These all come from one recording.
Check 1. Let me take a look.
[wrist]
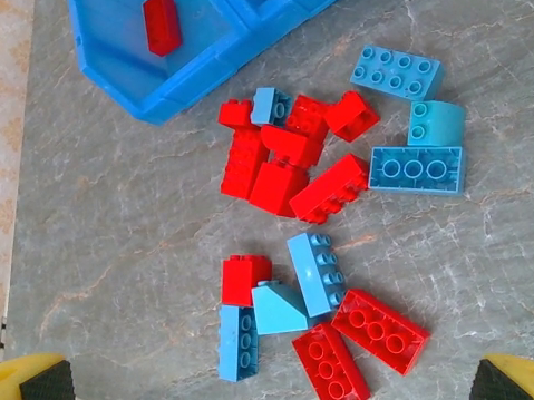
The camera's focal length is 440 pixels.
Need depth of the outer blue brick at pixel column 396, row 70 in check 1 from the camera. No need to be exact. 13in.
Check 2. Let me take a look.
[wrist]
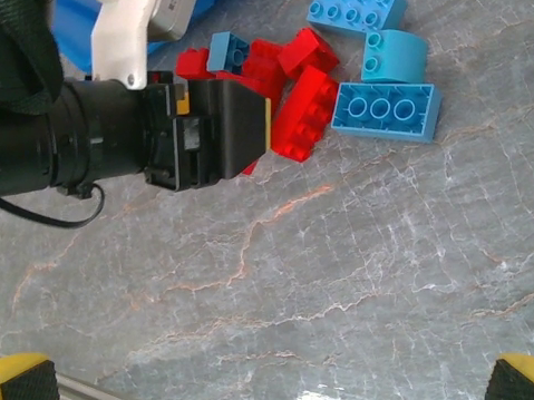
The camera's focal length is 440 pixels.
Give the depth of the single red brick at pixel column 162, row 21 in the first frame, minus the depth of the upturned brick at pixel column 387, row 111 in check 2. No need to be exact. 8in.
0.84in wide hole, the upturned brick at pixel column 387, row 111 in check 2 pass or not No.
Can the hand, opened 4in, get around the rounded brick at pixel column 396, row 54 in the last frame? Yes.
